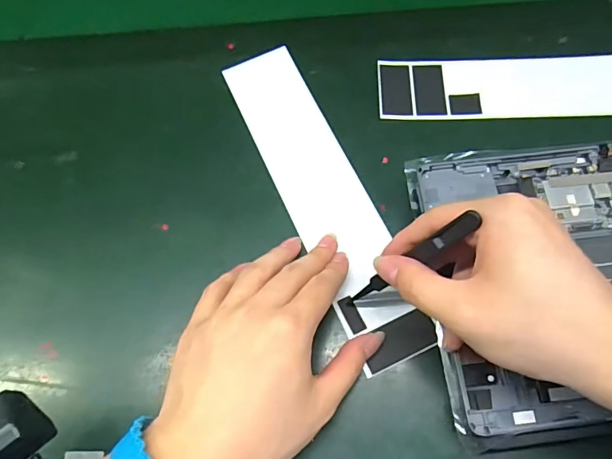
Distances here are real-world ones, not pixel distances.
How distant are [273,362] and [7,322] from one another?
199 millimetres

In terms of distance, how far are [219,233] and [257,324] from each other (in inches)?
4.33

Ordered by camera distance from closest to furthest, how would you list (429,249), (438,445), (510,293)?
(510,293), (429,249), (438,445)

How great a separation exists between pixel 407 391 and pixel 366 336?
4.2 centimetres

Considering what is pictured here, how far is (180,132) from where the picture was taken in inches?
14.18

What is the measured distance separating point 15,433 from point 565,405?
0.908 ft

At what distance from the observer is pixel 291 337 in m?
0.231

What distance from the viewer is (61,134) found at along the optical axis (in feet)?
1.199

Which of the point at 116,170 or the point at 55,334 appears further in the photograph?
the point at 116,170

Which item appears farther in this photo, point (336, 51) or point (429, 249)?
point (336, 51)

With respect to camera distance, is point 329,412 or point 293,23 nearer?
point 329,412

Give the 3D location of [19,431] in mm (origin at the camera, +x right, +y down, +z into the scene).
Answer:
(-135, 95, 224)

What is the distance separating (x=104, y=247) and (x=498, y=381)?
0.275 metres

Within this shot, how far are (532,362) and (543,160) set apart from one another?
0.158m

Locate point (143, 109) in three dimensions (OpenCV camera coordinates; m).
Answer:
(-0.128, -0.095, 0.368)

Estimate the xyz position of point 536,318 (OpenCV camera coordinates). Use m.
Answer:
(0.098, 0.038, 0.185)

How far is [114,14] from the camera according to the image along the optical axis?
1.559 feet

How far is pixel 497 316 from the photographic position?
193 millimetres

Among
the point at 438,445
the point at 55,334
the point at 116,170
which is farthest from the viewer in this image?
the point at 116,170

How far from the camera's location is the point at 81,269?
32.4cm

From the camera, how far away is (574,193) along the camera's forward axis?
0.281 m

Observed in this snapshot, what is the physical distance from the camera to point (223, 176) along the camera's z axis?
13.54 inches

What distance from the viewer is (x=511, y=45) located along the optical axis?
14.36 inches
